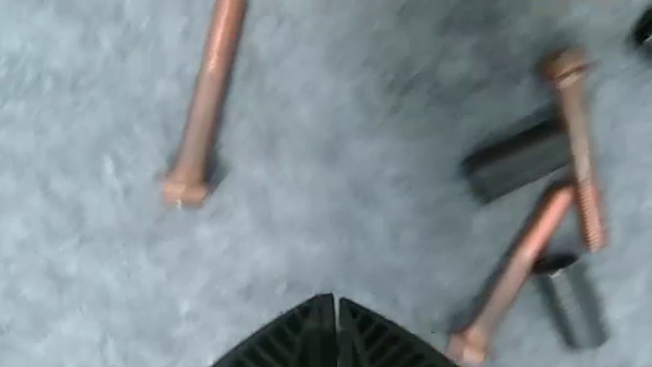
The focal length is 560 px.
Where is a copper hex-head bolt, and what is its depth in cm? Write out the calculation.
Pixel: (563, 68)
Edge pixels: (561, 52), (606, 240)
Apparent size = sqrt((606 - 561)^2 + (240 - 52)^2) = 193 px
Actual size: about 7.1 cm
Distance = focal length * actual size / apparent size = 560 * 7.1 / 193 = 20.6 cm
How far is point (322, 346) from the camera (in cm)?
11.3
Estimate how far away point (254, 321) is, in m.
0.208
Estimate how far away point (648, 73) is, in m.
0.207
